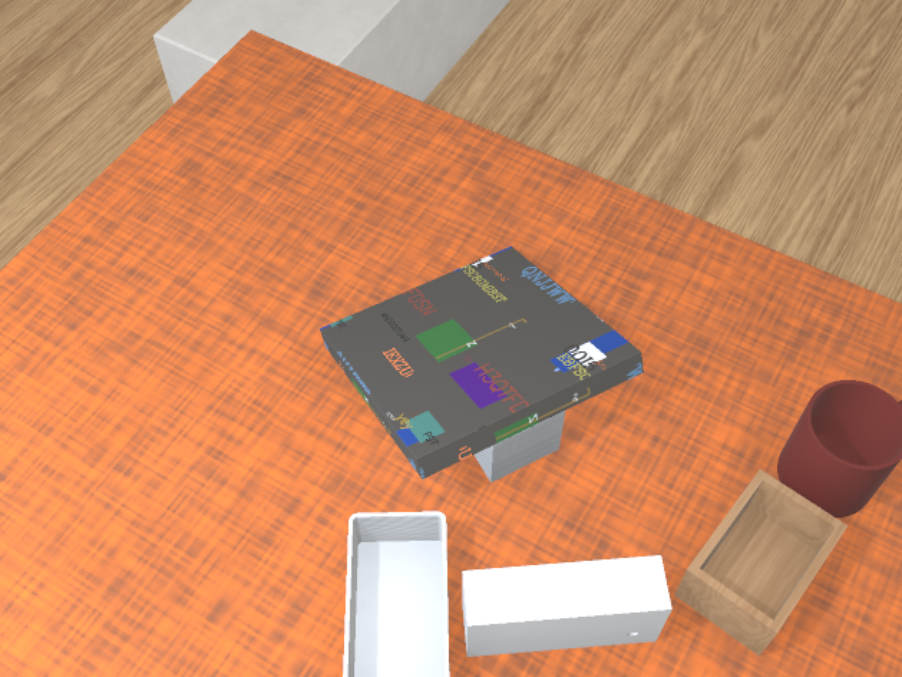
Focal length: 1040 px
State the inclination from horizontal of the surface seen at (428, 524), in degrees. About 90°.
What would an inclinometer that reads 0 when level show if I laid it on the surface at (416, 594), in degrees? About 0°.
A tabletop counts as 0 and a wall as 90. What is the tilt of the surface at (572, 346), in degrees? About 23°.
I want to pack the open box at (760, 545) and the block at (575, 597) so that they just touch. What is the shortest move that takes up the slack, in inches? About 0.7 inches.
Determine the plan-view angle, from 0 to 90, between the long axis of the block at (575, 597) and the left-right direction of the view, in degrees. About 5°.
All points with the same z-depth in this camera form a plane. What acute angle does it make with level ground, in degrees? About 34°.
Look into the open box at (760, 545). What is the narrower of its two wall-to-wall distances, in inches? About 2.2 inches.
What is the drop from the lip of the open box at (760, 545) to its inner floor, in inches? About 1.7 inches.
